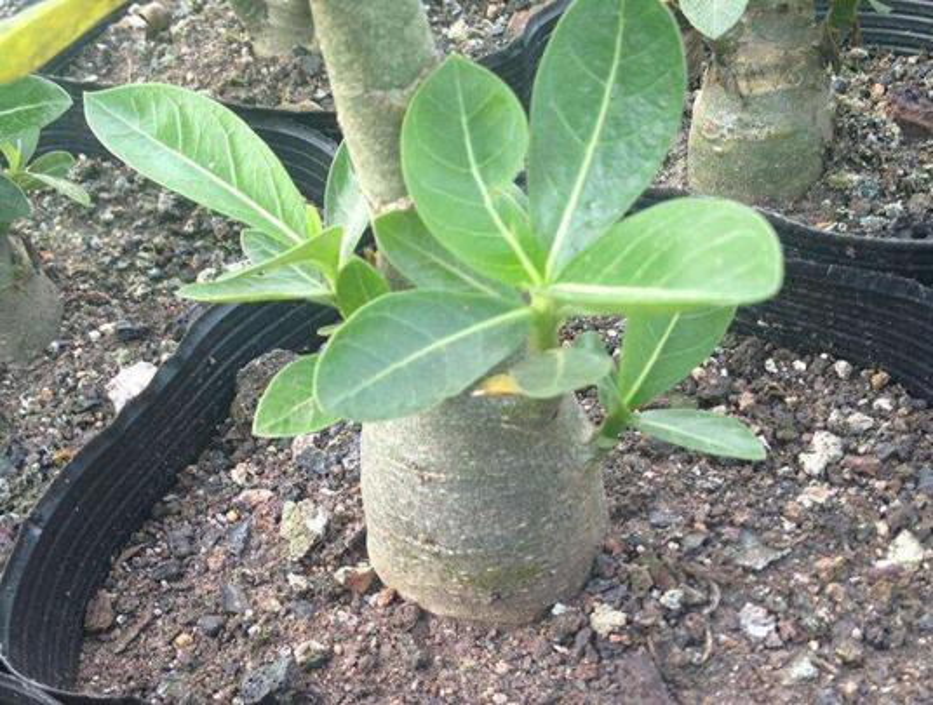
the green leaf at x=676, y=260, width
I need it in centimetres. Somewhere near 2.7cm.
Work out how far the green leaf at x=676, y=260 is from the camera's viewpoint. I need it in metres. Depth: 0.470m.
